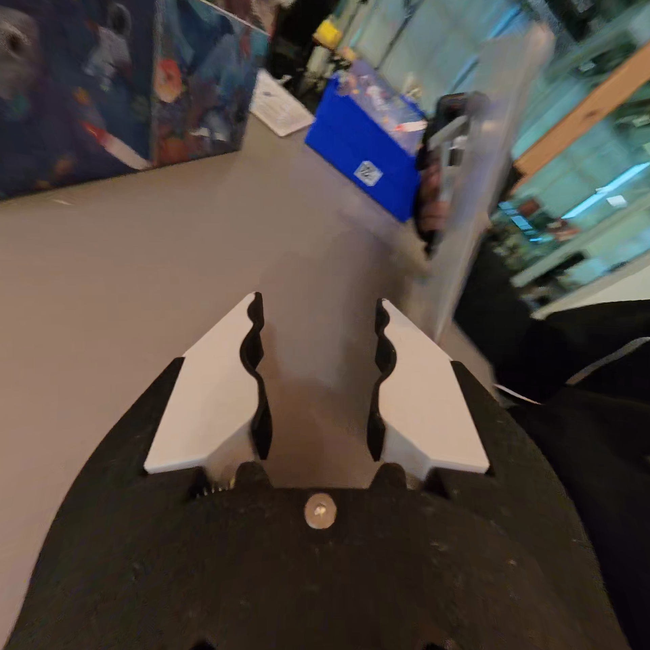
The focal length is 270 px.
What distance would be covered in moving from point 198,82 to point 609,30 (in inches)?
212.50

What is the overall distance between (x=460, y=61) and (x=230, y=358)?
698.8 cm

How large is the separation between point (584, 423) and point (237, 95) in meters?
0.495

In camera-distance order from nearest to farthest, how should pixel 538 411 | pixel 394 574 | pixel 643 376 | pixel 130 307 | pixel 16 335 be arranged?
pixel 394 574 < pixel 16 335 < pixel 130 307 < pixel 643 376 < pixel 538 411

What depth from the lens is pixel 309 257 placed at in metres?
0.298

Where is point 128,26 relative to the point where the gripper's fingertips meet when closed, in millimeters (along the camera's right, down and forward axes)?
(-113, -158, 4)

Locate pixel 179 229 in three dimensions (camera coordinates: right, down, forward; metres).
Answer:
(-0.112, -0.074, 0.210)

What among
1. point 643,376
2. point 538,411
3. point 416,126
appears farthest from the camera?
point 416,126

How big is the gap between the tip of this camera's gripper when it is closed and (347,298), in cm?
14.7

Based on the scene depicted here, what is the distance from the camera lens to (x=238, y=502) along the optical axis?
5.1cm

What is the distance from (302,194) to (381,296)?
181mm

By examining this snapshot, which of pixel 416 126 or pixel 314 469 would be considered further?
pixel 416 126

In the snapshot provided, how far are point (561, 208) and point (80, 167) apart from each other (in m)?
6.413

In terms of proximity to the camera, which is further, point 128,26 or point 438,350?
point 128,26

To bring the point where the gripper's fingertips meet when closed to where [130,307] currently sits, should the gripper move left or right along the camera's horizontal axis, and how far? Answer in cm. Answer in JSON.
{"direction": "left", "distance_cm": 11.0}

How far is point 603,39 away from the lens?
3.091m

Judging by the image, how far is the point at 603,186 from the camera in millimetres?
4331

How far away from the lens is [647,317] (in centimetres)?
31.9

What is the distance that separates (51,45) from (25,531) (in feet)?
0.689

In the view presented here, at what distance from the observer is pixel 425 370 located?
87 millimetres

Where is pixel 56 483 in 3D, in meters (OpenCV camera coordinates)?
(-0.101, 0.059, 0.102)

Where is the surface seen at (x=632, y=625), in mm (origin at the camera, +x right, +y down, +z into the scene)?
(202, 197, 179)

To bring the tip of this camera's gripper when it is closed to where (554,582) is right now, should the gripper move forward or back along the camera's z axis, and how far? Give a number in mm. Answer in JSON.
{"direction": "back", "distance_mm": 108}

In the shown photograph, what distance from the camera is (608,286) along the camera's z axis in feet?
8.059

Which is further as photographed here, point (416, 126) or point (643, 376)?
point (416, 126)

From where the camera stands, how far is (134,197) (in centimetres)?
20.1

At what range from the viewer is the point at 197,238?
21.6 centimetres
